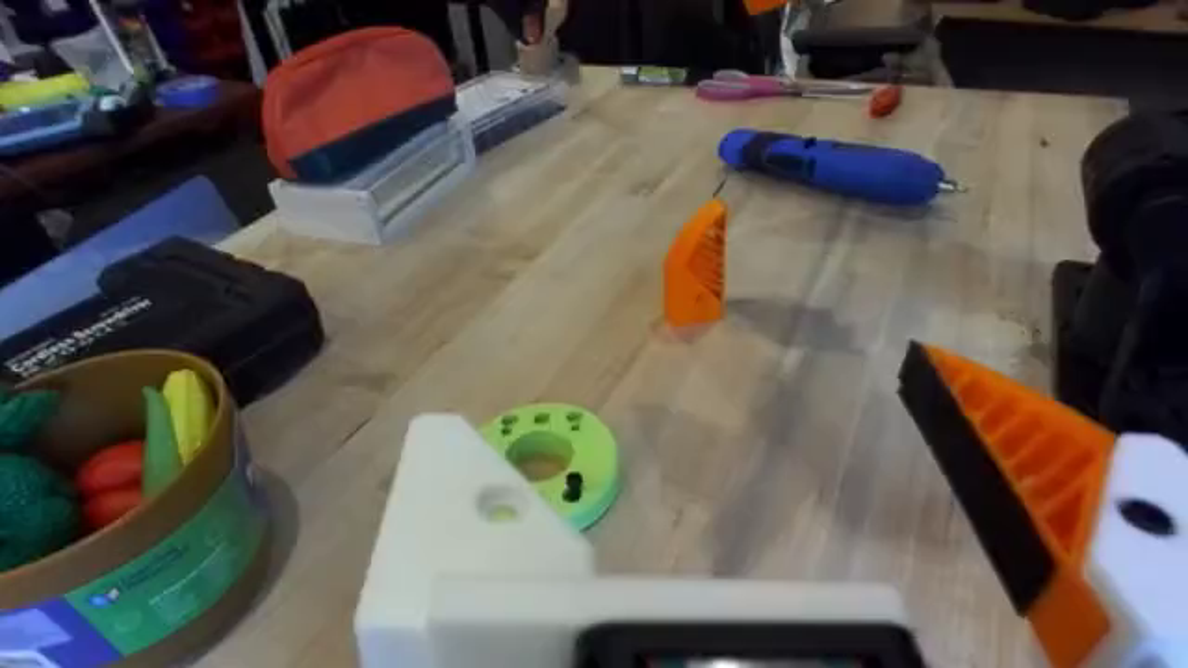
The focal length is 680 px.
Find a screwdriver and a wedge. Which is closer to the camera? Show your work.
Screwdriver: at (834, 164), depth ≈ 60.1 cm
Wedge: at (697, 264), depth ≈ 45.8 cm
Compare the depths: 45.8 < 60.1
Closer: wedge
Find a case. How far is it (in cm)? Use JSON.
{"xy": [158, 316], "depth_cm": 44.3}
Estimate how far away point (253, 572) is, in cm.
33.3
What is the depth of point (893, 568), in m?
0.32
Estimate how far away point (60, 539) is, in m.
0.29
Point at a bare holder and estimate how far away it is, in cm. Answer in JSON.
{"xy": [591, 453], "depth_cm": 37.1}
